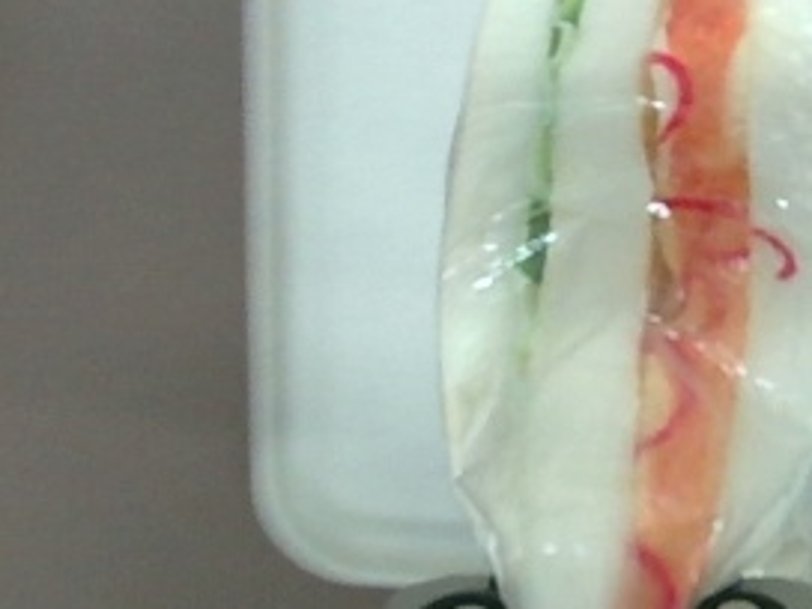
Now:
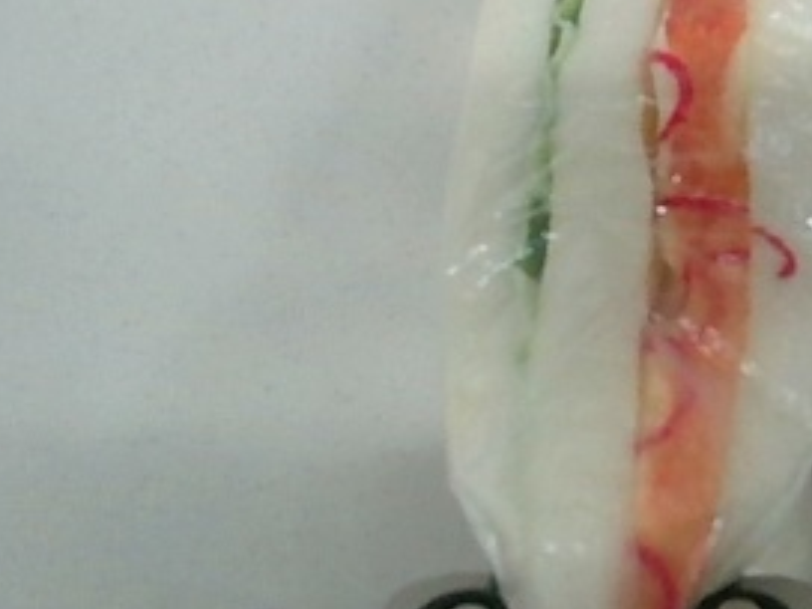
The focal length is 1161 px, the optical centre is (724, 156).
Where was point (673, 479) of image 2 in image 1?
moved
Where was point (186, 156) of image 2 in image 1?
hidden
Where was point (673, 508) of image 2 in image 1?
moved
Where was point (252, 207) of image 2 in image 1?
hidden
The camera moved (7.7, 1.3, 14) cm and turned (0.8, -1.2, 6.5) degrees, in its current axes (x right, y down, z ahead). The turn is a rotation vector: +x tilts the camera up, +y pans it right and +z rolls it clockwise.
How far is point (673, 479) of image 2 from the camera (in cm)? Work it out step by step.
Same point in image 1: it moved, so can't triangulate
Depth ≈ 12.3 cm
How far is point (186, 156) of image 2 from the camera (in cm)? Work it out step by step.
Same point in image 1: hidden, so can't triangulate
Depth ≈ 21.4 cm
